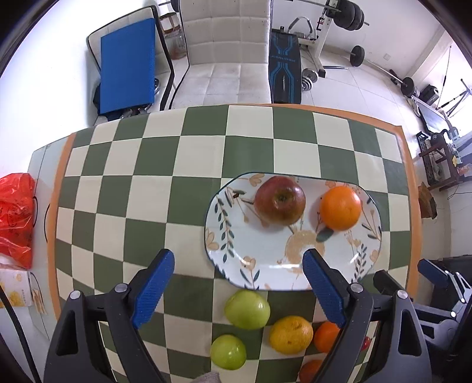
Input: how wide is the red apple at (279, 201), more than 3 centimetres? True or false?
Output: True
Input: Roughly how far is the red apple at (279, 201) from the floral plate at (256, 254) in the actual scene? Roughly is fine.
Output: 9 centimetres
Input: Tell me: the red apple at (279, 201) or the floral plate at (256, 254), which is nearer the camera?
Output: The red apple
